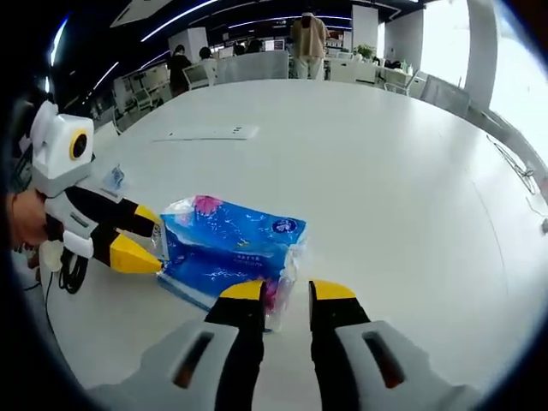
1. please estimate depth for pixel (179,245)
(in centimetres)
Its depth is about 14.2 cm.
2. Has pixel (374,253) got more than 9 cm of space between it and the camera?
Yep.
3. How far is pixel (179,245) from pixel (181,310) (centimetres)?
About 6.2 cm apart.
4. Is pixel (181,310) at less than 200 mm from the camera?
Yep.
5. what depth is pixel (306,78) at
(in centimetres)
I'd estimate 210.2 cm.
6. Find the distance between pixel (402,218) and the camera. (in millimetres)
171 mm, roughly.
